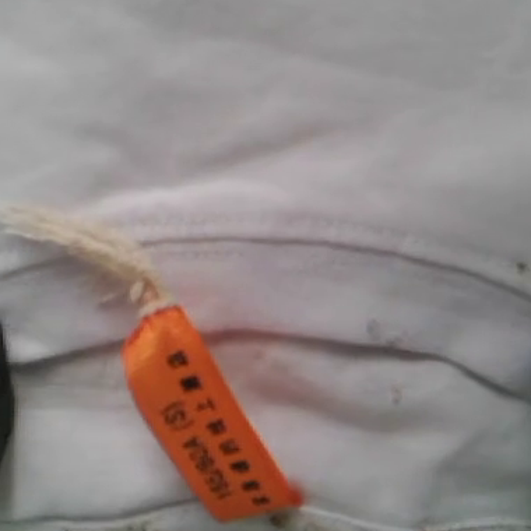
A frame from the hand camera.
<question>Is the ribbed collar within 5 cm of the gripper's line of approach?
1) Yes 2) No</question>
<answer>1) Yes</answer>
<question>How would the gripper need to translate, in its own coordinates, for its tips to touch the orange neck tag?</question>
<answer>1.3 cm to the left / 0.3 cm down / 1.2 cm back.</answer>
